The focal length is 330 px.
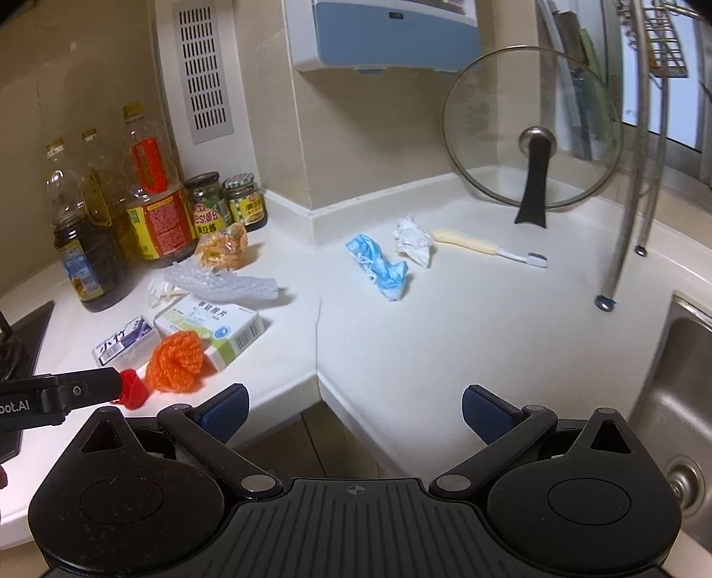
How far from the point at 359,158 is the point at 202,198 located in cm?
26.6

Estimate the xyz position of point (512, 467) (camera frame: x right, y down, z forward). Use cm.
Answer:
(3.6, 3.6, 6.4)

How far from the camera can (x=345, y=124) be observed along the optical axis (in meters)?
0.419

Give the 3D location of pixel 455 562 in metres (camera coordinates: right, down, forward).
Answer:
(0.015, 0.038, 0.038)

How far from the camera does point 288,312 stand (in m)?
0.371

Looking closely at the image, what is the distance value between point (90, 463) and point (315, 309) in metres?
0.322

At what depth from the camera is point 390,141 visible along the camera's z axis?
1.554 feet

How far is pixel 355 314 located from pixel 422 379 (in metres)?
0.111

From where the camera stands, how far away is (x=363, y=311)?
1.173ft

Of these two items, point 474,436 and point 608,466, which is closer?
point 608,466

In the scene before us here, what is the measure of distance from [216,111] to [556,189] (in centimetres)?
66.2

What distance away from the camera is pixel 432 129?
1.661 feet

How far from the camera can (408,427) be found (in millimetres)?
240

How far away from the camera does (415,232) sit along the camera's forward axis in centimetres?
41.8

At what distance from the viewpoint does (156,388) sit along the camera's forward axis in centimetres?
27.9

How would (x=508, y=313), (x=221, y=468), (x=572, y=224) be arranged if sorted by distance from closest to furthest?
1. (x=221, y=468)
2. (x=508, y=313)
3. (x=572, y=224)

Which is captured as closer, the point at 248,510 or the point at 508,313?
the point at 248,510

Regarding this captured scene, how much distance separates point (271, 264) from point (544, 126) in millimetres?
587

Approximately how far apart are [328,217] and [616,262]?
38.4cm

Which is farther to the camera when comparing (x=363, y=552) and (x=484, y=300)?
(x=484, y=300)

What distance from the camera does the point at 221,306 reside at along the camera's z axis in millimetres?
348

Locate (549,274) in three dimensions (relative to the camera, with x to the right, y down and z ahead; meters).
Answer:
(0.259, -0.048, 0.386)

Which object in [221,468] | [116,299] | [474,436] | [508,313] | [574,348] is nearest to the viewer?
[221,468]
